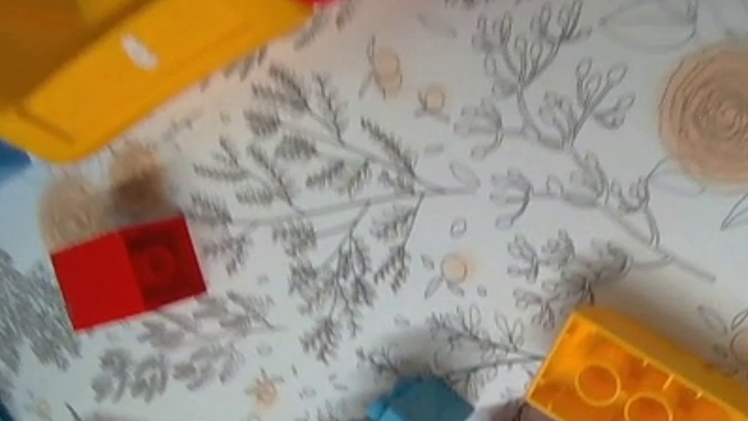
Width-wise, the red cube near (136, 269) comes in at 0.029 metres.
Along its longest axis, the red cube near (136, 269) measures 0.048 metres.
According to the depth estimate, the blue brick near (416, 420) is 0.224 metres from the camera.
